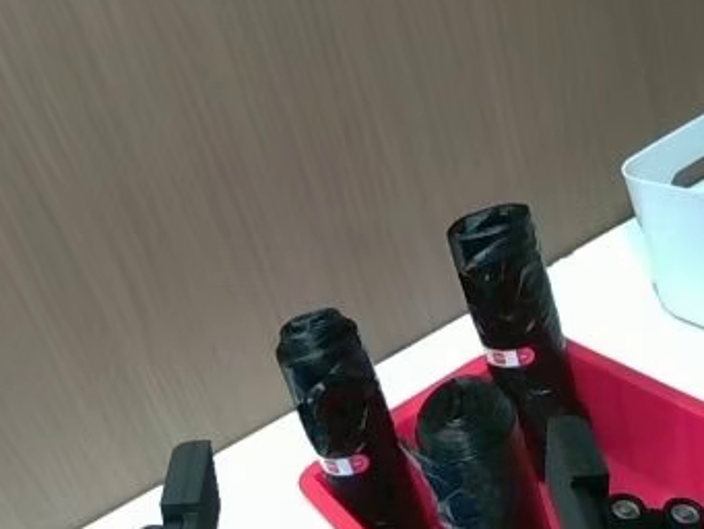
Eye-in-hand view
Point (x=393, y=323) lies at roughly 669 millimeters from the camera.
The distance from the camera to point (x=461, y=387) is 315 millimeters.
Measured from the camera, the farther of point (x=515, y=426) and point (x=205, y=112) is point (x=205, y=112).
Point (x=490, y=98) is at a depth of 650 millimeters.
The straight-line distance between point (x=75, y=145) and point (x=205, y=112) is 89 millimeters.
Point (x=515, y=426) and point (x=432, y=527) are 194 millimeters apart.
